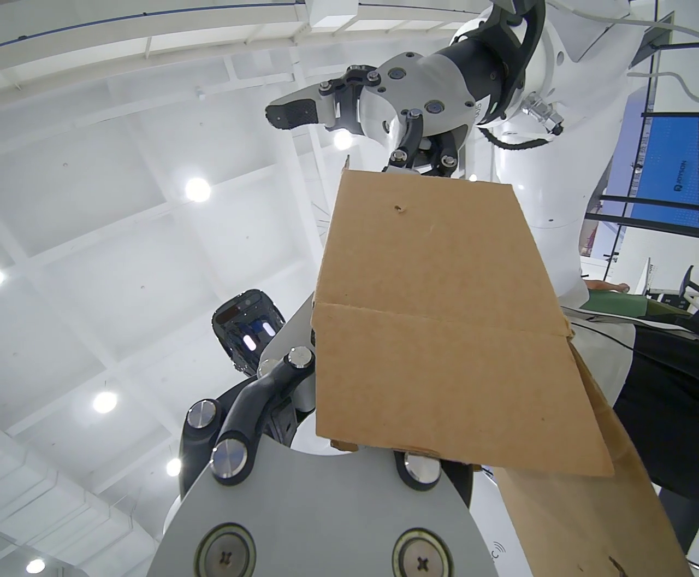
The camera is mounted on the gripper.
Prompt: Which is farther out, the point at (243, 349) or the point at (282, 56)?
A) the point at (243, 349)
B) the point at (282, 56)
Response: B

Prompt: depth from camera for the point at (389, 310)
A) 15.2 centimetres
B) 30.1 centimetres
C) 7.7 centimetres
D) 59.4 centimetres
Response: C

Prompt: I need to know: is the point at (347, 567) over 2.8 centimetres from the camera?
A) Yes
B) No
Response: A

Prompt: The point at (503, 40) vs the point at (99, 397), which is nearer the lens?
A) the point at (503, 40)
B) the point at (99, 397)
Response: A

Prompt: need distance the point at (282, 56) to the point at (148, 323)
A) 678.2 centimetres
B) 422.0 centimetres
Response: B

